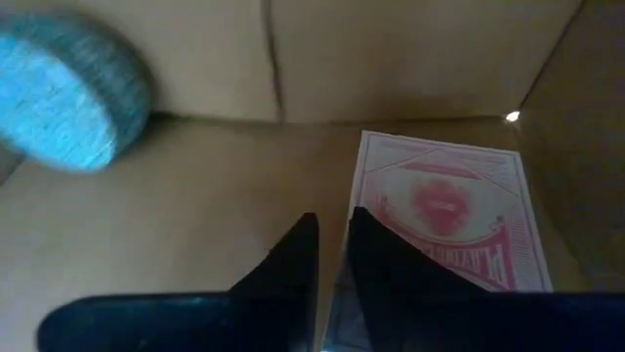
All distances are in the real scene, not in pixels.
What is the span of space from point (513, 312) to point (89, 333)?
0.162 ft

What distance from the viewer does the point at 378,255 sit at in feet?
0.261

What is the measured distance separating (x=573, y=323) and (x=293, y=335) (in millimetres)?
33

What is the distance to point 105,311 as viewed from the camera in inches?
1.35

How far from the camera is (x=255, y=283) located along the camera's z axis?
2.38 inches

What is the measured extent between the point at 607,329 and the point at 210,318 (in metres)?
0.046

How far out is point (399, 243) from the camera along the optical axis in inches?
3.14

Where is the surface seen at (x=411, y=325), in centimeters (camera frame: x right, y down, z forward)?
(2.0, 3.0, 6.4)

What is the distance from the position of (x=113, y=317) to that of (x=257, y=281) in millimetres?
29

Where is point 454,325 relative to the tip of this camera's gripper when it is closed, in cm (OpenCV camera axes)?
(1.2, 0.5, -6.0)

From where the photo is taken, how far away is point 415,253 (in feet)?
0.244

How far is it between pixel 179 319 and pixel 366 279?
6.5cm

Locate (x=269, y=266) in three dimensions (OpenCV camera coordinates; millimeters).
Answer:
(-9, 19, 67)

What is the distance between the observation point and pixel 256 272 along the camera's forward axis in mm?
65

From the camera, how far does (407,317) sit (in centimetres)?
6.5

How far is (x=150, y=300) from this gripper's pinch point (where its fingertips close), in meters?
0.080

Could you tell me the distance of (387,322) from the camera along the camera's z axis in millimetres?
76

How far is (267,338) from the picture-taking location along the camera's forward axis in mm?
36

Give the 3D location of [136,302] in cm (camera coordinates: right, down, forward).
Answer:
(-1.9, 1.4, 3.4)
